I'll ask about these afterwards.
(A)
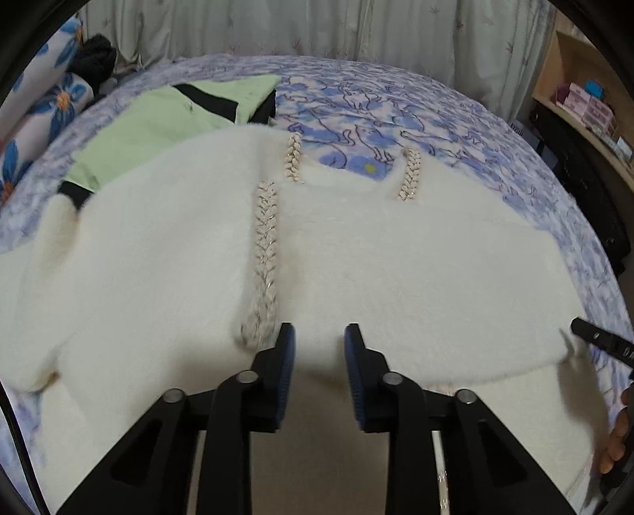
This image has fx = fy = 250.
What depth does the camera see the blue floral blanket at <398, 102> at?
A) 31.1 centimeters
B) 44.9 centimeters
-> B)
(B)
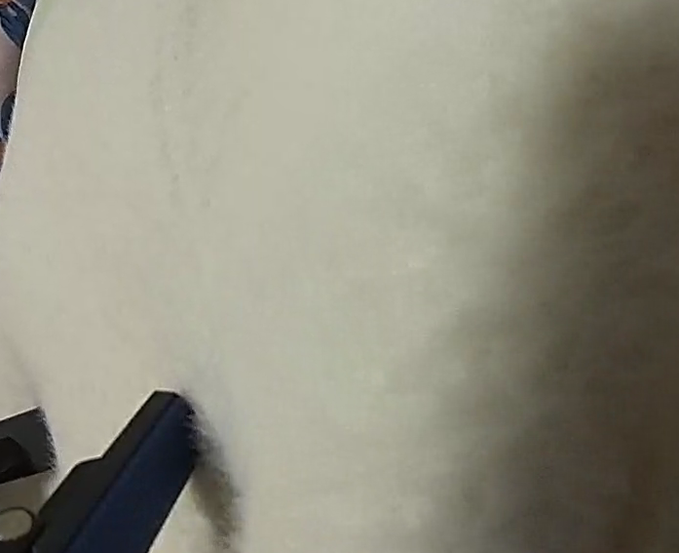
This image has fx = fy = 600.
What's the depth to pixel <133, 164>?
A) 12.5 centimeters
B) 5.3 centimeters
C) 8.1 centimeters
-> A)
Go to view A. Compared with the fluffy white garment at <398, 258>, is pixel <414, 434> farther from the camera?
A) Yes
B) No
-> B)
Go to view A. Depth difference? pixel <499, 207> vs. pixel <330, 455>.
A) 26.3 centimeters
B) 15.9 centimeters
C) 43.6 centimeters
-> B)
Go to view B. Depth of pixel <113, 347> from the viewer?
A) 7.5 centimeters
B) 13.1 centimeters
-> B)
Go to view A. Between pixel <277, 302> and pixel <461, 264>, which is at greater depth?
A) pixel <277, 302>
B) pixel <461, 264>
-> B)
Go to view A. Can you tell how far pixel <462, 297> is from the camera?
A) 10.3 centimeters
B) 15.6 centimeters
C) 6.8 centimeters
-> B)
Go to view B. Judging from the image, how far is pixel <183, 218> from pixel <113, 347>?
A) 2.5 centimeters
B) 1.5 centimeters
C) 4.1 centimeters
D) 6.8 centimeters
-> C)
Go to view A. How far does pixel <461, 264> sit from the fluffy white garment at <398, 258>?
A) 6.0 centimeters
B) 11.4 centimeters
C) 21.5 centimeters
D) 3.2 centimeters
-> A)
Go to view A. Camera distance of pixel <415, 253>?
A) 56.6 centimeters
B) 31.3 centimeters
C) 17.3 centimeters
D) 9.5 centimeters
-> C)
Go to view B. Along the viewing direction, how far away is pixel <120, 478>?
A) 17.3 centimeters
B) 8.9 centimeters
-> B)
